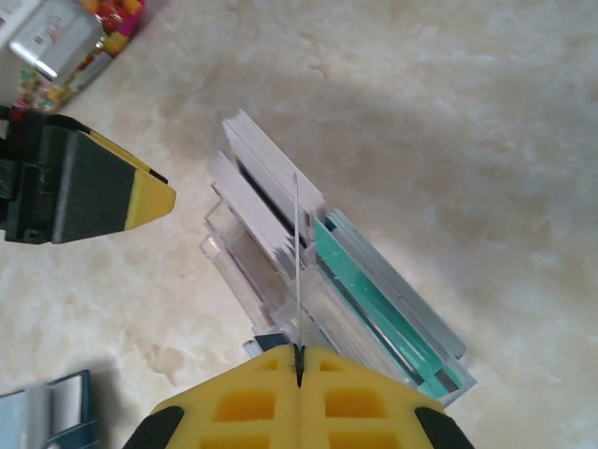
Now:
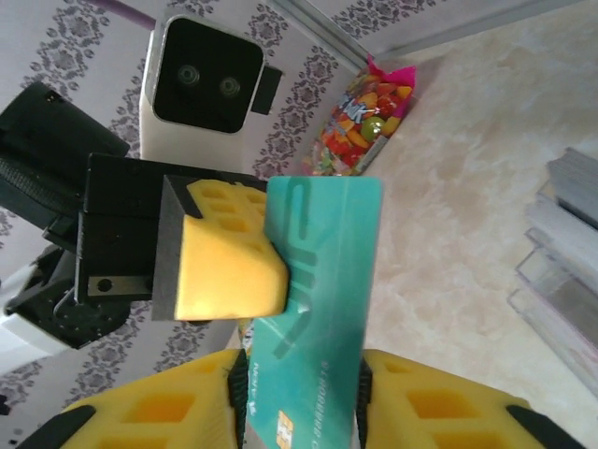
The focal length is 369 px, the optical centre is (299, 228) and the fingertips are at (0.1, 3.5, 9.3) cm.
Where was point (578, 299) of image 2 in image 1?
[251, 250]
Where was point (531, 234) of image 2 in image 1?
[215, 186]
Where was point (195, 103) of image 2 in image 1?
out of view
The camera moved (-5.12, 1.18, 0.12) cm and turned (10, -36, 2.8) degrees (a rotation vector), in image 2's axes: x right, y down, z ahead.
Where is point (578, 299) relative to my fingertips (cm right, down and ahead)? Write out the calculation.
In image 1: (251, 250)
Lens distortion: small
With the camera's turn undone = (251, 250) rotated by (-10, 36, -2.8) degrees = (506, 322)
Parallax in x = 506 - 578 = -72 px
Pixels from centre = 506 - 299 = 207 px
Depth = (focal length × move right - pixels from centre × move ahead) / parallax = (369 × (-5.12) - 207 × 0.12) / (-72) = (-1889.28 - 24.84) / (-72) = -1914.12 / (-72) = 26.6 cm
Right of the camera ≈ 20.5 cm
Down from the camera ≈ 5.2 cm
From the fingertips = (right, down, depth) - fingertips = (20.5, 5.2, 26.6) - (0.1, 3.5, 9.3) = (20.4, 1.7, 17.3) cm
Between the fingers? no
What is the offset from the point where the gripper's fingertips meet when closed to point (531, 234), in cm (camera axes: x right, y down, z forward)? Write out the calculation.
In image 1: (215, 186)
Lens distortion: small
With the camera's turn undone = (215, 186) rotated by (-10, 36, -2.8) degrees = (457, 251)
Parallax in x = 457 - 531 = -74 px
Pixels from centre = 457 - 299 = 158 px
Depth = (focal length × move right - pixels from centre × move ahead) / parallax = (369 × (-5.12) - 158 × 0.12) / (-74) = (-1889.28 - 18.96) / (-74) = -1908.24 / (-74) = 25.8 cm
Right of the camera ≈ 16.4 cm
Down from the camera ≈ 0.4 cm
From the fingertips = (right, down, depth) - fingertips = (16.4, 0.4, 25.8) - (0.1, 3.5, 9.3) = (16.3, -3.1, 16.5) cm
Between the fingers? no
